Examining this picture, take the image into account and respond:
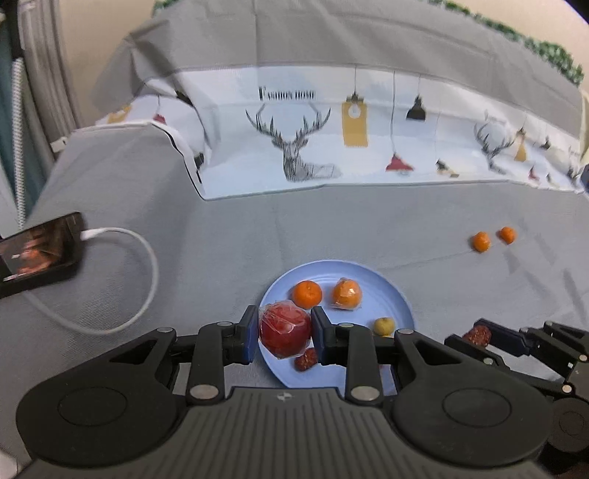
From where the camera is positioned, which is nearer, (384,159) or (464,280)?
(464,280)

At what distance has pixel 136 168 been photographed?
31.0 centimetres

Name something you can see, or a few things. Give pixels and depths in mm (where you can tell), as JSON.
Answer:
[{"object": "bed", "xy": [228, 236], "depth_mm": 437}, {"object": "date", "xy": [306, 360]}]

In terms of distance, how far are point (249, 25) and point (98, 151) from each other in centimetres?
40.6

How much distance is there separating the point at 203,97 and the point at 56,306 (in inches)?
18.81

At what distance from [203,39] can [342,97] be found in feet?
1.107

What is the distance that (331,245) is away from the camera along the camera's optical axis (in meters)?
0.434

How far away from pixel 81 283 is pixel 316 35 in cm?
61.3

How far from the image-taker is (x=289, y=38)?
1.526ft

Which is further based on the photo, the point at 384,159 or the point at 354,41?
the point at 384,159

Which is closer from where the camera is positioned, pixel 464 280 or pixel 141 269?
pixel 141 269

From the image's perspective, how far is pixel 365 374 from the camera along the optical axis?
0.068 metres

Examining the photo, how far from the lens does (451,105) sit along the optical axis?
549mm

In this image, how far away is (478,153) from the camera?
24.89 inches

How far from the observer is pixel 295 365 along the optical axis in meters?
0.290

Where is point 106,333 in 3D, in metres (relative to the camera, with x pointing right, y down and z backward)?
(-0.148, 0.072, -0.182)

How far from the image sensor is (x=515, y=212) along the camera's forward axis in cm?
50.8

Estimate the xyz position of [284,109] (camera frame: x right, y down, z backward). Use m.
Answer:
(-0.005, -0.299, -0.549)
